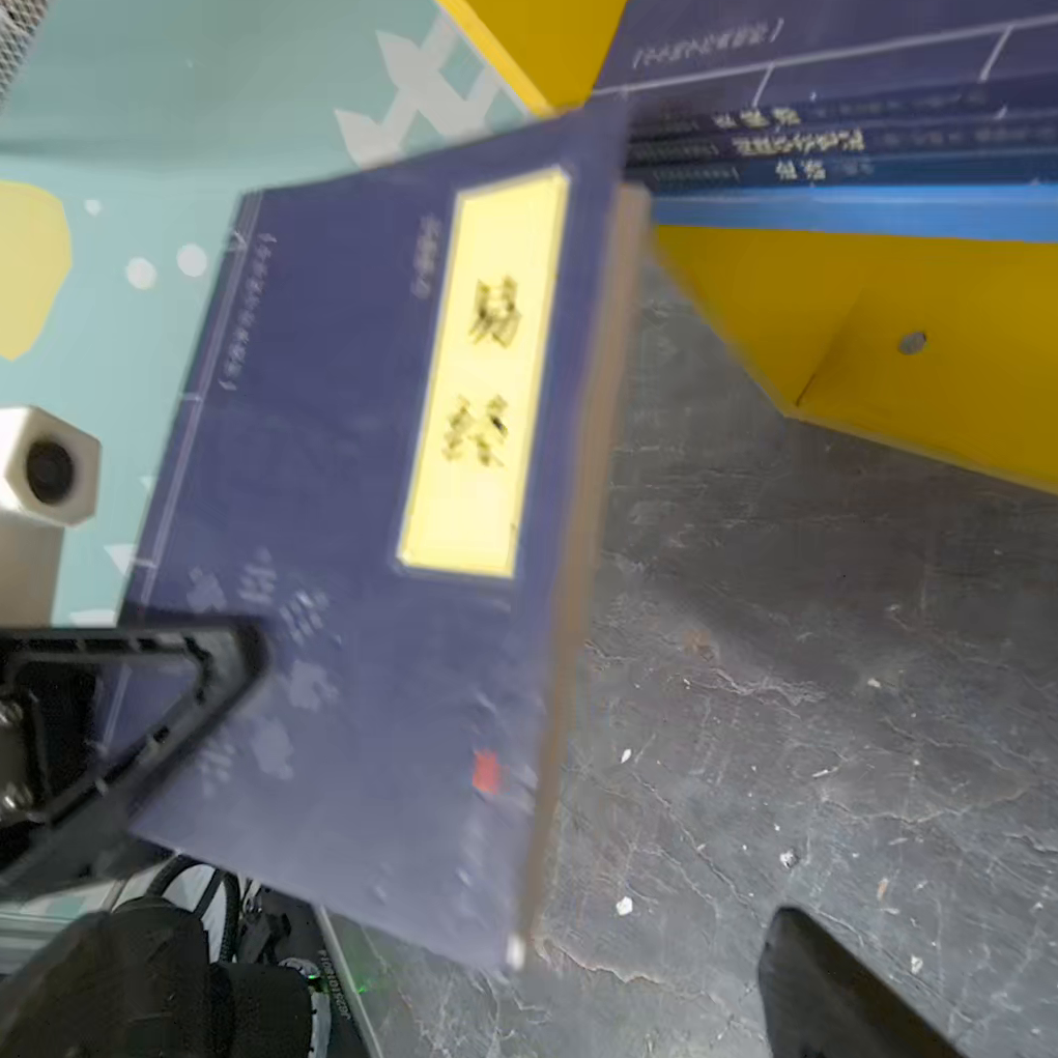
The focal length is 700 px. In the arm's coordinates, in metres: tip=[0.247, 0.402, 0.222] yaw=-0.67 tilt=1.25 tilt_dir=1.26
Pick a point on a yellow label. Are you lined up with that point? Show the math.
Yellow label: at (484, 389)
Spot straight below the gripper: (931, 1031)
Error right in the image ≈ 0.002 m
Error up in the image ≈ 0.116 m
Image right, in the arm's axes = (cos(yaw), sin(yaw)) = (cos(-0.67), sin(-0.67)) = (0.784, -0.621)
Image up, in the arm's axes = (-sin(yaw), cos(yaw)) = (0.621, 0.784)
Move = error right × image right + error up × image up = 0.002 × (0.784, -0.621) + 0.116 × (0.621, 0.784) = (0.074, 0.090) m
Target = tip + move = (0.247, 0.402) + (0.074, 0.090) = (0.321, 0.492) m
Distance to move = √(0.074² + 0.090²) = 0.117 m
Lined up (within 0.02 m)? 0.117 ≥ 0.02, so no
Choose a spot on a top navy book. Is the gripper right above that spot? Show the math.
Top navy book: at (753, 34)
Spot straight below the gripper: (931, 1031)
Error right in the image ≈ 0.082 m (measured in the arm's xy plane; from this camera angle, the point appears left of the landing spot)
Error up in the image ≈ 0.178 m
Image right, in the arm's axes = (cos(yaw), sin(yaw)) = (cos(-0.67), sin(-0.67)) = (0.784, -0.621)
Image up, in the arm's axes = (-sin(yaw), cos(yaw)) = (0.621, 0.784)
Move = error right × image right + error up × image up = 0.082 × (0.784, -0.621) + 0.178 × (0.621, 0.784) = (0.175, 0.089) m
Target = tip + move = (0.247, 0.402) + (0.175, 0.089) = (0.422, 0.491) m
Distance to move = √(0.175² + 0.089²) = 0.196 m
Lined up (within 0.02 m)? 0.196 ≥ 0.02, so no
